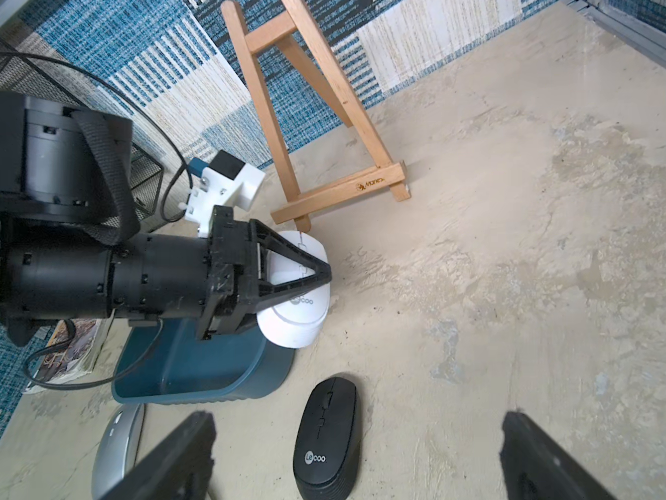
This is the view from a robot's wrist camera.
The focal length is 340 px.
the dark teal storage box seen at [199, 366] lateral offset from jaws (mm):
215 left
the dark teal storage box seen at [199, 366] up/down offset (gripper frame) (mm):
254 down
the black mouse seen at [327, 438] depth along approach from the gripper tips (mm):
131
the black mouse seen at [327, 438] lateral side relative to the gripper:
left
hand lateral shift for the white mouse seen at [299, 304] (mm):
52 left
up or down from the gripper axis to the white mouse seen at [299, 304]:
down
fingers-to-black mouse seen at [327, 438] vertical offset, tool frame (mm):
189 down
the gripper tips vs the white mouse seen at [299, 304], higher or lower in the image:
lower
